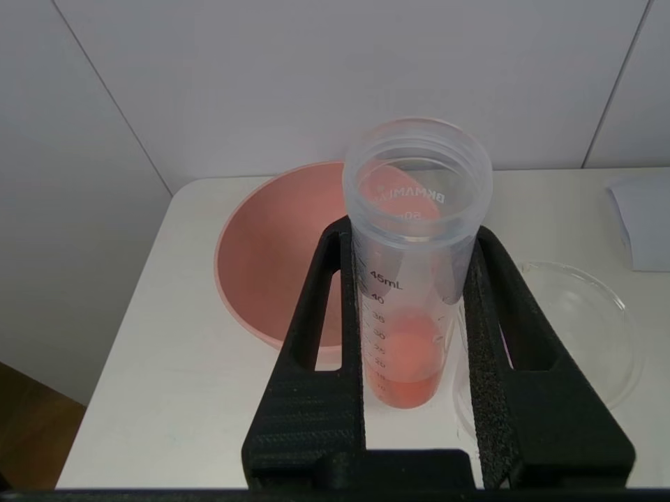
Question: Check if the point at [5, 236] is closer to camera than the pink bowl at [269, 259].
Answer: no

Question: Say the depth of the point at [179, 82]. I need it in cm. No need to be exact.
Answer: 36

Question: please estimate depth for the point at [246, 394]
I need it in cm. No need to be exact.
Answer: 32

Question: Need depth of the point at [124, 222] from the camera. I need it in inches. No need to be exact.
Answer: 19

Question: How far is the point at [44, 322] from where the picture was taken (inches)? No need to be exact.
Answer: 26

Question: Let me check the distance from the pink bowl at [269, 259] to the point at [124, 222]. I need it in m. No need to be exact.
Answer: 0.23

